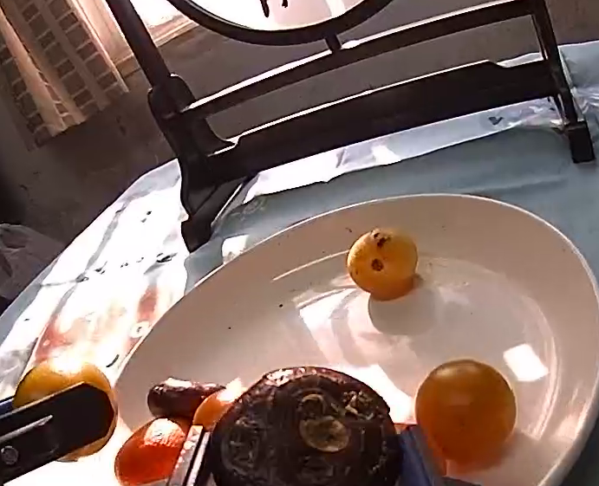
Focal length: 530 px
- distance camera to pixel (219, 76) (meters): 1.150
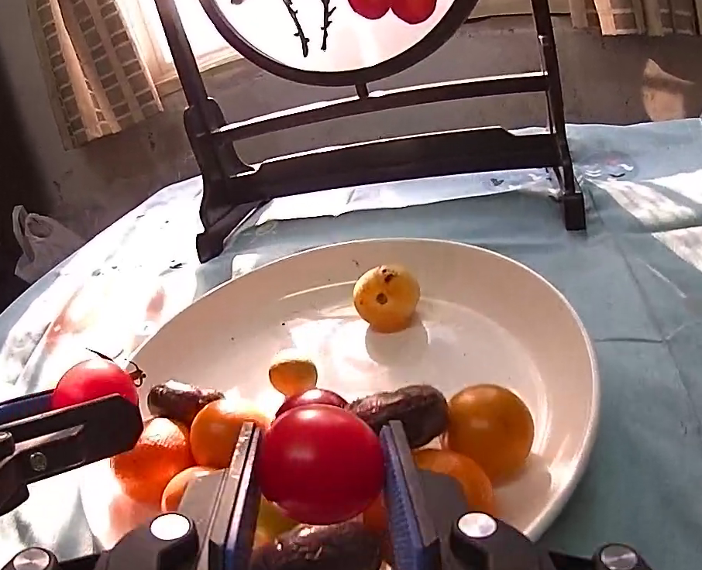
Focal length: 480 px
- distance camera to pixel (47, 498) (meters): 0.222
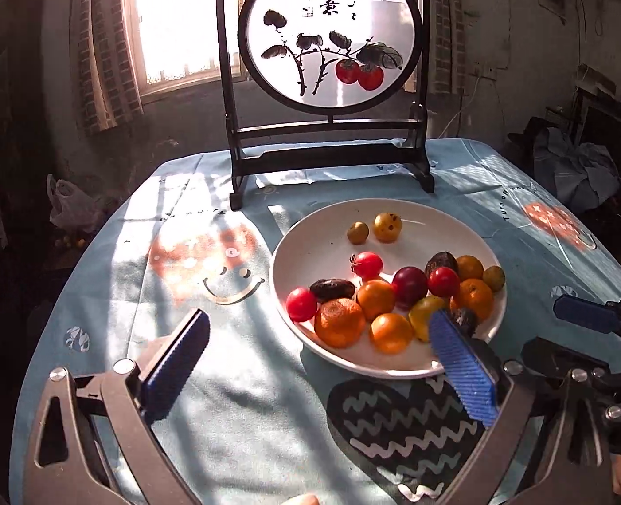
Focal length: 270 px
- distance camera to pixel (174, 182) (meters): 0.518
